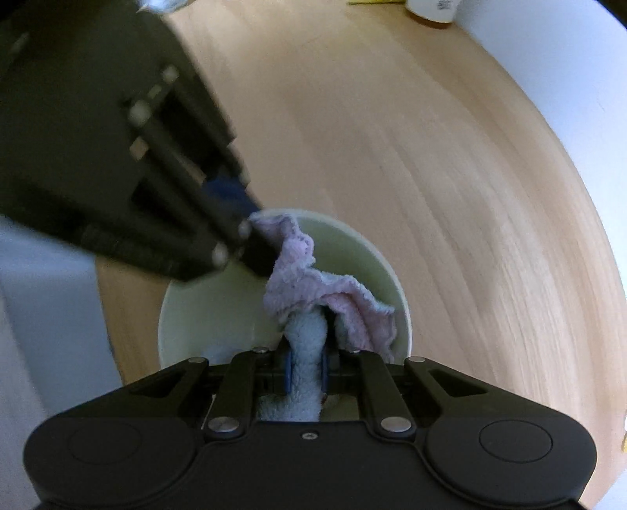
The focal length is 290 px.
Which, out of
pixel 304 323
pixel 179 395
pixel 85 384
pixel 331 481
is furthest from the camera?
pixel 85 384

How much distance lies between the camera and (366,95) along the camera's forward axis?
0.878 ft

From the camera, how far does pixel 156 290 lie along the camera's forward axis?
0.782 ft

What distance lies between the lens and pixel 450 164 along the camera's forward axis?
0.249 meters

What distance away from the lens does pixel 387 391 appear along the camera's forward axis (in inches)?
2.80

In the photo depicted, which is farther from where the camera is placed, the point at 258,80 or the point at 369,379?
the point at 258,80

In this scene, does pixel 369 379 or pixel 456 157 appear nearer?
pixel 369 379

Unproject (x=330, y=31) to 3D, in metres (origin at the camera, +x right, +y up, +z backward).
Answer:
(0.014, 0.312, -0.281)

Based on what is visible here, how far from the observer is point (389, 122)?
10.24 inches

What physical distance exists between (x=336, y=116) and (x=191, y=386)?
0.911 ft

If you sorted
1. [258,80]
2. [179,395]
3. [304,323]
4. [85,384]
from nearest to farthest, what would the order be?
[179,395] < [304,323] < [85,384] < [258,80]

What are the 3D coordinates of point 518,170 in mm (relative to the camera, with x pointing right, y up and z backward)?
(213, 110, -245)

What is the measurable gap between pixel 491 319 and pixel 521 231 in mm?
95

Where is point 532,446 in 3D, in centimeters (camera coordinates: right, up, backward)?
(4.4, -3.6, -4.0)

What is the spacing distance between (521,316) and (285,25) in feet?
1.454

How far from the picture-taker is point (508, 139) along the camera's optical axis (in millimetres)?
252

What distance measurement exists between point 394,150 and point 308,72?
141 millimetres

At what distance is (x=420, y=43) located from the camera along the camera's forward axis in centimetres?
27.5

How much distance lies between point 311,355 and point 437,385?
55 mm

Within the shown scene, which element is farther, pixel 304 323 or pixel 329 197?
pixel 329 197

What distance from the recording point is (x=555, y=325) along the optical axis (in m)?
0.215

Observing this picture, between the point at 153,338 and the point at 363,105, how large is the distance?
30.9 cm

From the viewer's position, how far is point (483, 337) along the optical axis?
218 mm
